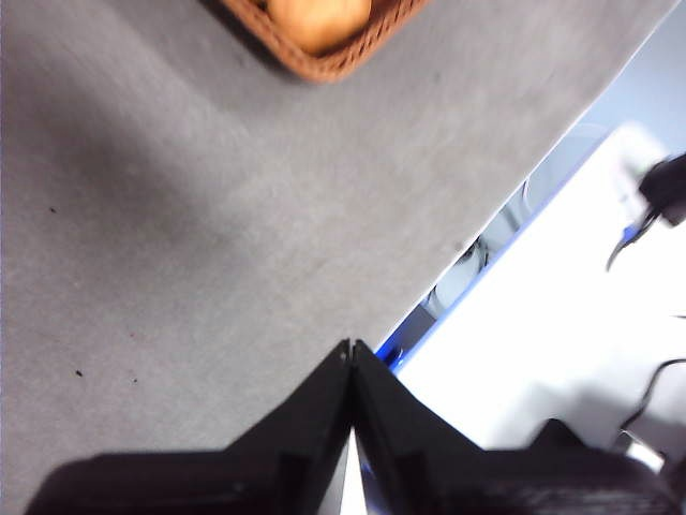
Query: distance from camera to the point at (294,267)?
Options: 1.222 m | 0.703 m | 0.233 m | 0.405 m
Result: 0.405 m
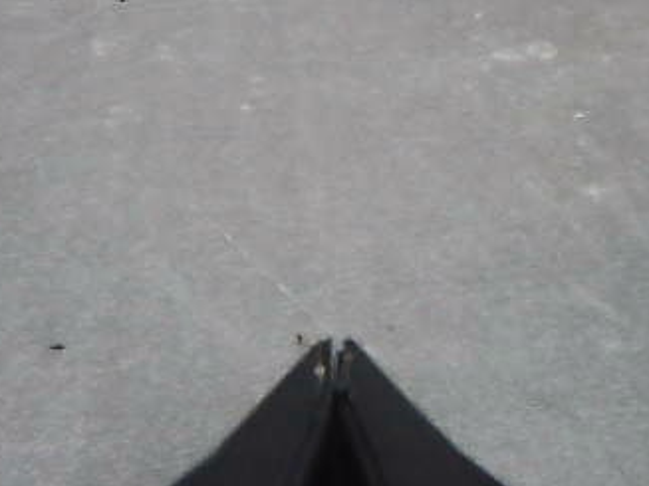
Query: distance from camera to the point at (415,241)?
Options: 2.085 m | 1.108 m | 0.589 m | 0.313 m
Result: 0.313 m
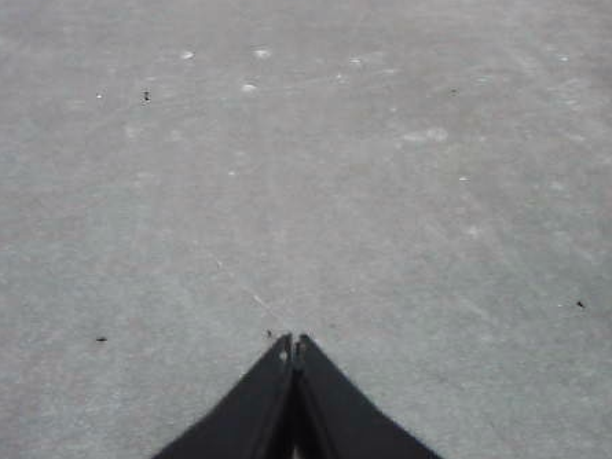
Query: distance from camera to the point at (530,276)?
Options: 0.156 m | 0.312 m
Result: 0.312 m
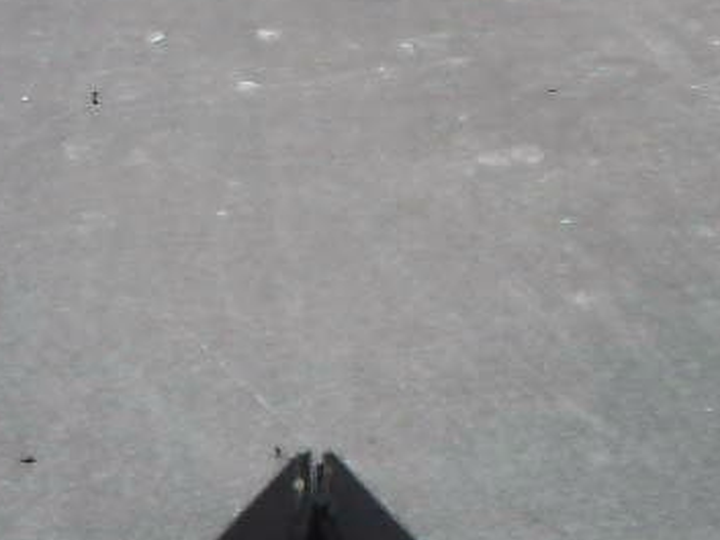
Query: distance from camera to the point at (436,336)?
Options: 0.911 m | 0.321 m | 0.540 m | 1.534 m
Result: 0.321 m
